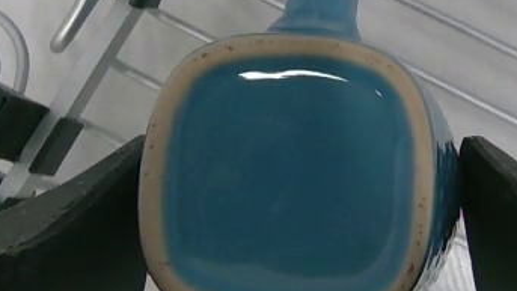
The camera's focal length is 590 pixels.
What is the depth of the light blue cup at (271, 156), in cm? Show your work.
Actual size ≈ 5.3 cm
Opposite edges: (141, 214), (424, 90)
Size in the image = sqrt((424 - 141)^2 + (214 - 90)^2) = 309 px
Depth = focal length * actual size / size in the image = 590 * 5.3 / 309 = 10.1 cm
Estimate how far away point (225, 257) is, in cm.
9.9
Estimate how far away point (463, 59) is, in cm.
24.8
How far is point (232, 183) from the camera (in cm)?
10.1
